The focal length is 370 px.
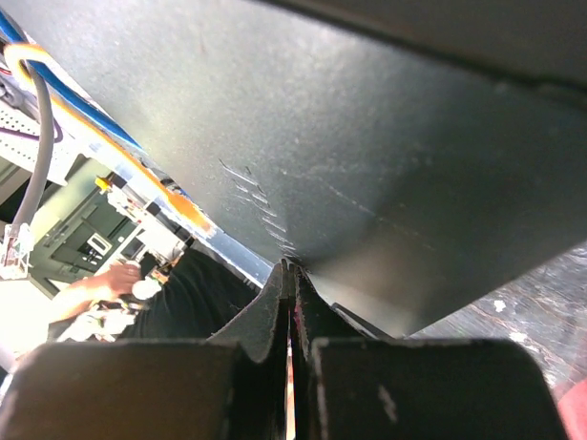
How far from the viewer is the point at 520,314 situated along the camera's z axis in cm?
12.6

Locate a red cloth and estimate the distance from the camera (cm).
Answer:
(586, 410), 13.4 cm

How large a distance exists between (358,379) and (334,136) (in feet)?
0.096

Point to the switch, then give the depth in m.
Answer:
(393,153), 0.044 m

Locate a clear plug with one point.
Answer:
(11, 251)

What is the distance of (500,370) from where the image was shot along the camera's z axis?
3.1 cm

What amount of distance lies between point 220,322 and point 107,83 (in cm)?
88.4

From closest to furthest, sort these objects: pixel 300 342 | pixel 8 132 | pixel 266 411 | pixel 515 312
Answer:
pixel 266 411 → pixel 300 342 → pixel 515 312 → pixel 8 132

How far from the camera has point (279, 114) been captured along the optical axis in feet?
0.164

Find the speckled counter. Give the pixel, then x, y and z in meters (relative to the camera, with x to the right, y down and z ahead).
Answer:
[536, 296], at (0.073, 0.023, 0.110)

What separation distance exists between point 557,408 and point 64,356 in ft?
0.137

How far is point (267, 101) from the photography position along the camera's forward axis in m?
0.049

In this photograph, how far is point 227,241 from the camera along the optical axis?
1.732ft

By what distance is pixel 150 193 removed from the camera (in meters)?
0.680

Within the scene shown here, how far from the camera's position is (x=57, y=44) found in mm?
72

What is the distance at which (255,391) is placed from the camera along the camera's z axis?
4.7 cm

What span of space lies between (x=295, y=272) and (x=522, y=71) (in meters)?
0.110

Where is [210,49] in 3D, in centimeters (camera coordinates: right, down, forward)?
(-1.0, -2.1, 4.5)

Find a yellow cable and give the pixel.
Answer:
(31,55)

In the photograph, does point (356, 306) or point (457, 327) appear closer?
point (356, 306)

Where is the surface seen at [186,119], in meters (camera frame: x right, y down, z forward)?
(-0.020, -0.019, 0.071)

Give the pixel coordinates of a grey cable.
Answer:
[41, 155]

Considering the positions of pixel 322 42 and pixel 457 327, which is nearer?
pixel 322 42
